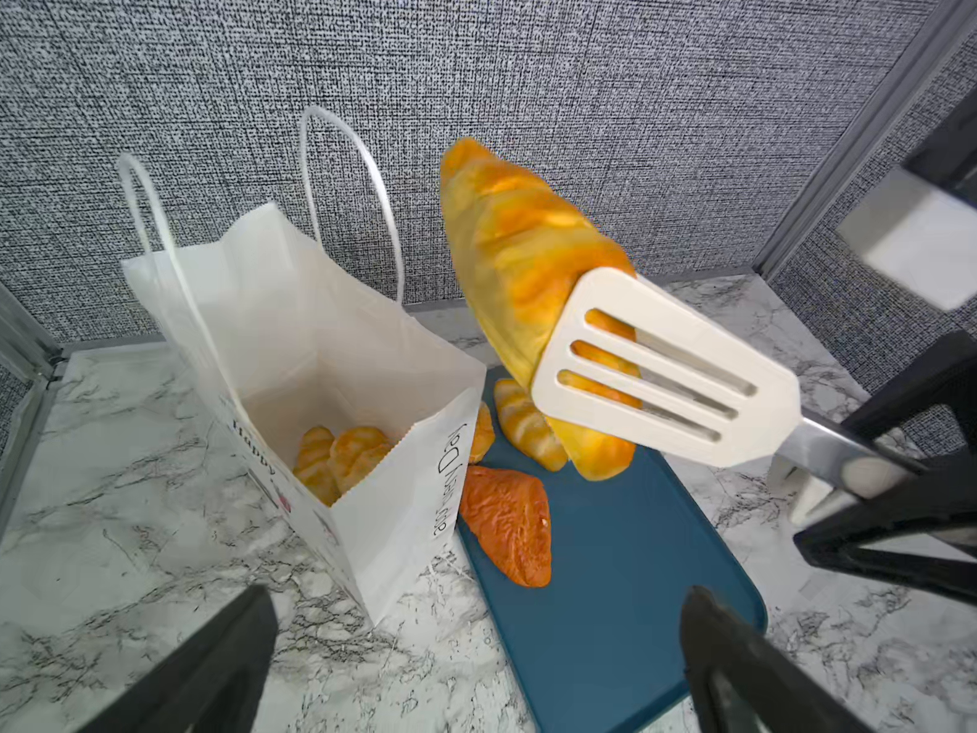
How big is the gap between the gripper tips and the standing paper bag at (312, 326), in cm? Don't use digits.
thirty-five centimetres

